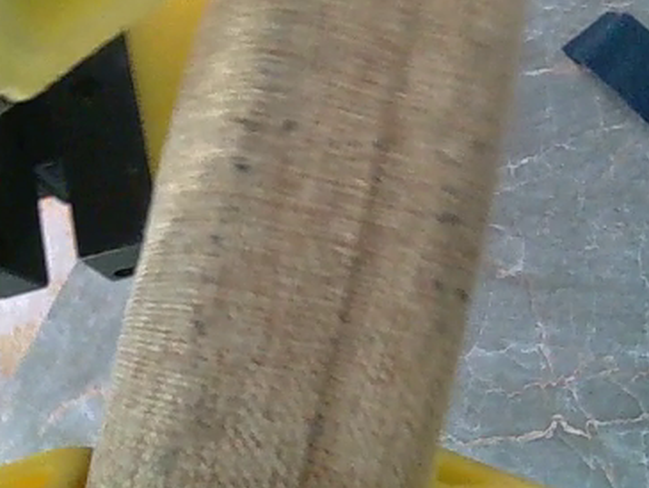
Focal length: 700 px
Okay, the point at (198,178) versus the point at (619,56): which one's closer to the camera? Answer: the point at (198,178)
Tell me the distance from the viewpoint to the point at (217,6). Round it. Answer: 7 cm
Estimate the camera's range to the point at (239,241). Round it. Answer: 6 cm
Of the point at (456,289) and the point at (603,180), is the latter farther from the camera? Yes or no? Answer: yes
What's the spatial distance between the point at (621,419) and the point at (603,180)? Round it. Answer: 10 cm
Estimate the camera's range to the point at (621,419). Round it. Answer: 25 cm
How far is it from the point at (619,56) over to the point at (239,241)? Round it. Answer: 28 cm
